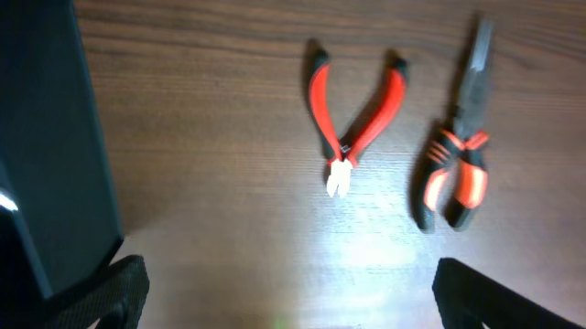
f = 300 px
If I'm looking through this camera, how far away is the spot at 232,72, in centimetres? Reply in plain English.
The spot at 232,72 sits about 20.1 cm away.
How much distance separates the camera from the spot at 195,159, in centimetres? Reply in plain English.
I'd say 22.4 cm.
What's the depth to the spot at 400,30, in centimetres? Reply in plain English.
Around 20.0 cm.
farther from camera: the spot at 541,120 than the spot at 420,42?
Yes
